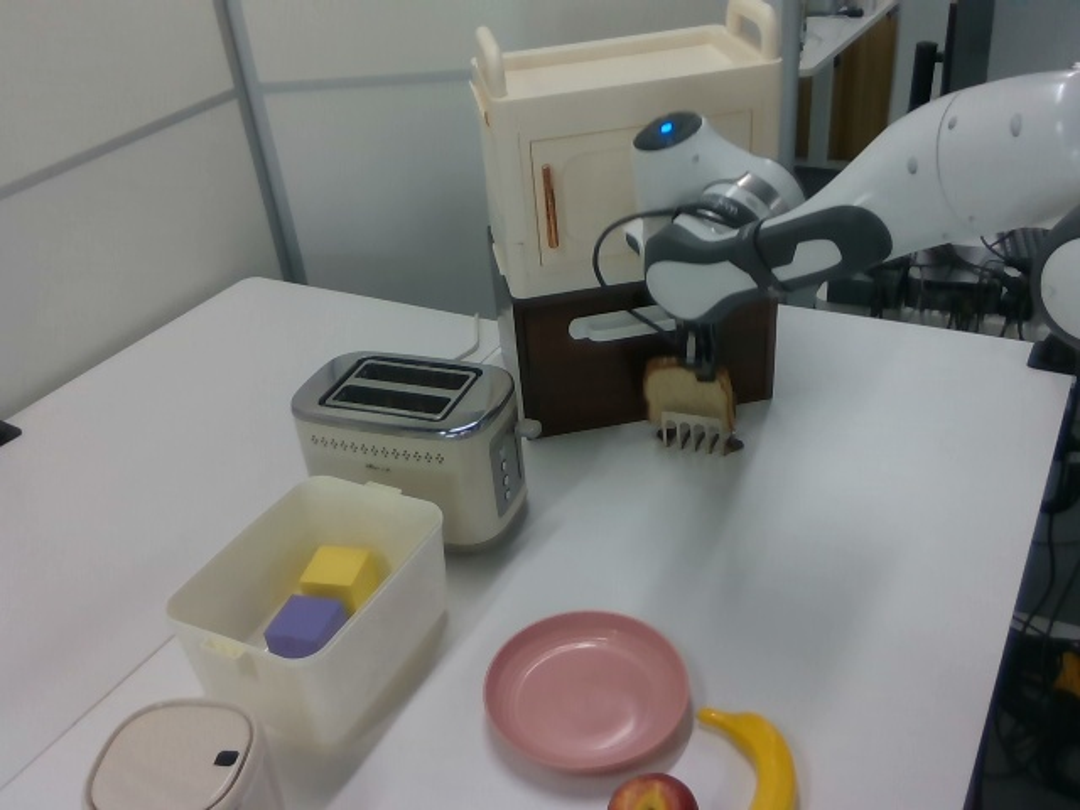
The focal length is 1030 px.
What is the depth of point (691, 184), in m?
0.995
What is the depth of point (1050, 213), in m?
0.719
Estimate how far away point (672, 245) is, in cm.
93.5
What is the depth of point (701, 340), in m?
1.152
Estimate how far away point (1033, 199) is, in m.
0.710
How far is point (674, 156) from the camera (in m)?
0.976
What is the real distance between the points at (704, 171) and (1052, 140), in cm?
35.2
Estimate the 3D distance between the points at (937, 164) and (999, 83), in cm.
6.9
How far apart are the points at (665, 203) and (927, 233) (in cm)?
29.1
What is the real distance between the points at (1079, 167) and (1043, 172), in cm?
2.1
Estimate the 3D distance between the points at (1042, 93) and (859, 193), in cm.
14.4
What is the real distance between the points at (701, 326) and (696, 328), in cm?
0.6
